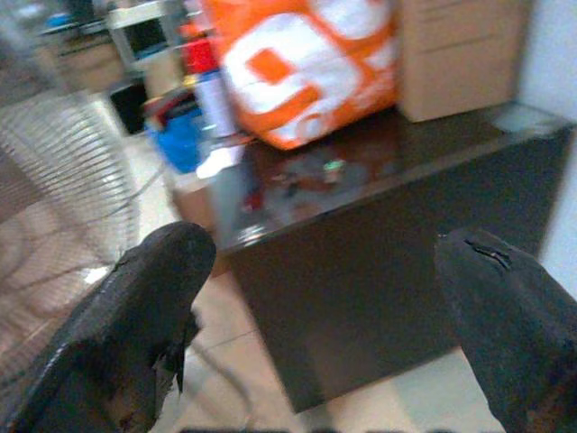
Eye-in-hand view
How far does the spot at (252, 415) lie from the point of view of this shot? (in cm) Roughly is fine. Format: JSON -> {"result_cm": 80}
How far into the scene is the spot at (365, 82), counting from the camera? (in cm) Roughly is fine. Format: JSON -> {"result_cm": 60}
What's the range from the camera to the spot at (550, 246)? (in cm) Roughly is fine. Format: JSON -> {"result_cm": 67}
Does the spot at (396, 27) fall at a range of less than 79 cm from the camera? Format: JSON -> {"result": true}
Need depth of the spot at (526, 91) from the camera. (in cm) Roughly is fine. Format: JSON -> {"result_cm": 60}
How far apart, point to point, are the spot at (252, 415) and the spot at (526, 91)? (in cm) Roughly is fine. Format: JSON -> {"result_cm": 82}
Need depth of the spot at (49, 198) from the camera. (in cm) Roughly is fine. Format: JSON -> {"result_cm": 57}
